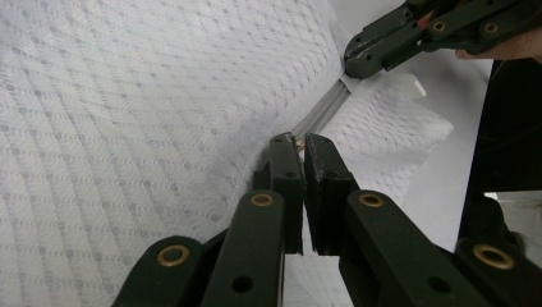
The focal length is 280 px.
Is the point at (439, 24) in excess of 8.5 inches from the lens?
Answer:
nope
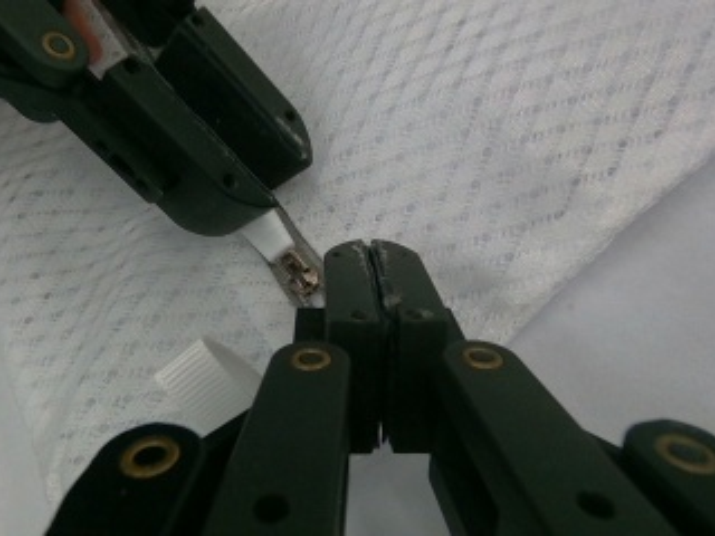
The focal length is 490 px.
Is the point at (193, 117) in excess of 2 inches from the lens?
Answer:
yep
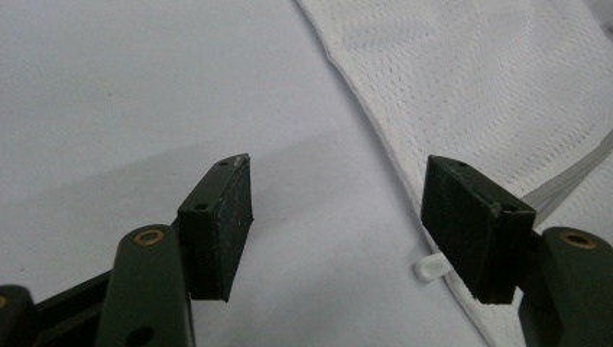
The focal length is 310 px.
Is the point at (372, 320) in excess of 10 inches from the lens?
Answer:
nope
